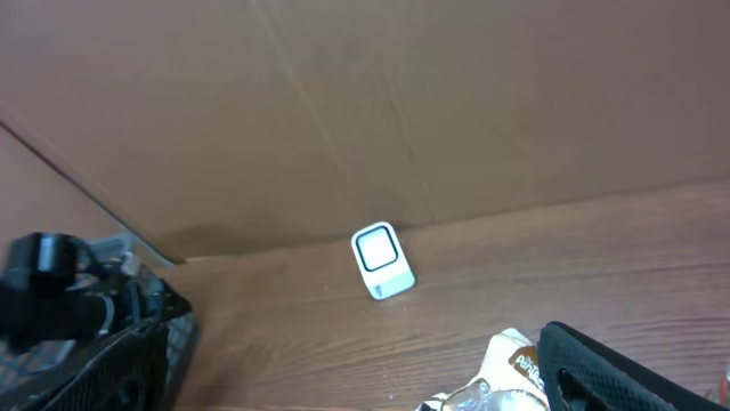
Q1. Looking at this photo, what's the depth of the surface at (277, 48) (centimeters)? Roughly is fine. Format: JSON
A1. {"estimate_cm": 57}

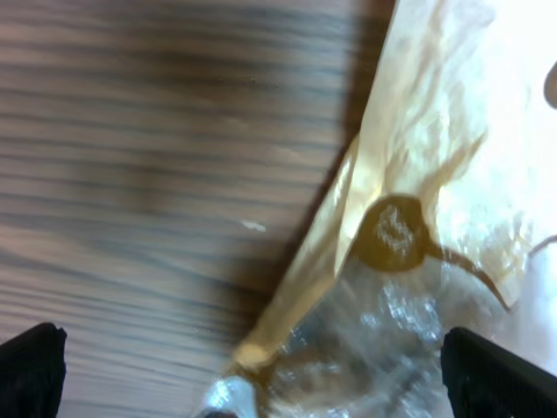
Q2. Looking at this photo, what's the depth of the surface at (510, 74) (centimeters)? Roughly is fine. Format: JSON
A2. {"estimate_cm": 12}

